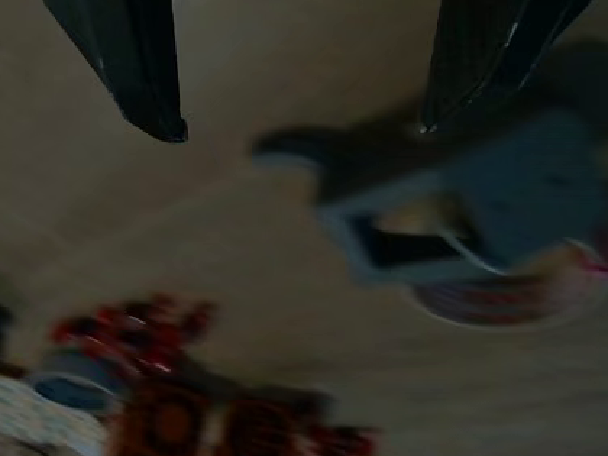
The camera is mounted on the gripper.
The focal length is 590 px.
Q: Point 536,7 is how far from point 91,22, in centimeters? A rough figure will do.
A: ~5 cm
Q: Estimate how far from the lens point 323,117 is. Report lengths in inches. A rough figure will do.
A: ~11 in
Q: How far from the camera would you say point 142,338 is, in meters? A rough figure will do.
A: ~0.50 m
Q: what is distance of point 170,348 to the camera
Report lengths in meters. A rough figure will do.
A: ~0.51 m
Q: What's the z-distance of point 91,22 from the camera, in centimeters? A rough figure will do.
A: ~7 cm
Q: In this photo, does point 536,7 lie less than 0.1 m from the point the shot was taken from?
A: yes
